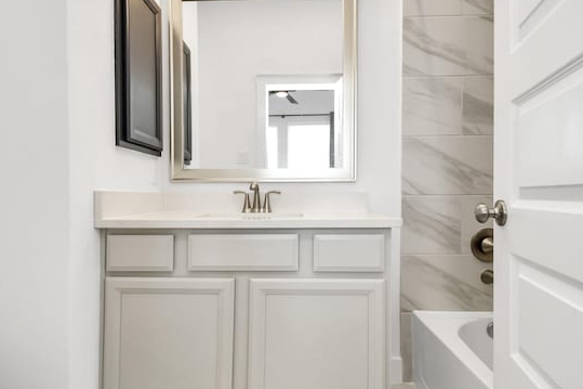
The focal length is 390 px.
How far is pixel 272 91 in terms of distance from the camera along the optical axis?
2022 millimetres

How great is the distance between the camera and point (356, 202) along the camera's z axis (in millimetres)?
1981

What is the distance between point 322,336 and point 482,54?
1.54 metres

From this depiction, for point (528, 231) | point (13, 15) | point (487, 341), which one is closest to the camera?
point (528, 231)

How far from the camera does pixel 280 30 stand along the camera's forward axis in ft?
6.61

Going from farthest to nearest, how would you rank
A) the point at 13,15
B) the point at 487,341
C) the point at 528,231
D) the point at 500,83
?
the point at 487,341, the point at 13,15, the point at 500,83, the point at 528,231

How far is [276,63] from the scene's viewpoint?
2019 millimetres

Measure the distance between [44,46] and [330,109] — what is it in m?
1.24

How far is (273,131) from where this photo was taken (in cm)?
202

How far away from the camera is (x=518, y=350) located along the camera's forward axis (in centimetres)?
85

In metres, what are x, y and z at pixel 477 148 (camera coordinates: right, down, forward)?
(0.91, -0.22, 1.95)

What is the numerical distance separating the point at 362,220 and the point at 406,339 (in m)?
0.93

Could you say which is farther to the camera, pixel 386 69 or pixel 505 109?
pixel 386 69

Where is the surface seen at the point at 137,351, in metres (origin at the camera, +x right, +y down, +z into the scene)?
(-0.55, 0.57, 1.41)

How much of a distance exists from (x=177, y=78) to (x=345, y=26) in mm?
894

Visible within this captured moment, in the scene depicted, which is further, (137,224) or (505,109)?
(137,224)

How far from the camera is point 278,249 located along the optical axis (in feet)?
4.64

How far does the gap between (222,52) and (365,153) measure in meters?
0.89

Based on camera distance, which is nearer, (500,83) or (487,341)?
(500,83)

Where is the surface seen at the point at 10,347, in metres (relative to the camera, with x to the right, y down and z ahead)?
(-0.90, 0.49, 1.24)

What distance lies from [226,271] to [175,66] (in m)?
1.19

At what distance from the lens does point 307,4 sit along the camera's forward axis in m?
2.01

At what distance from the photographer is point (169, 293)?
142 centimetres
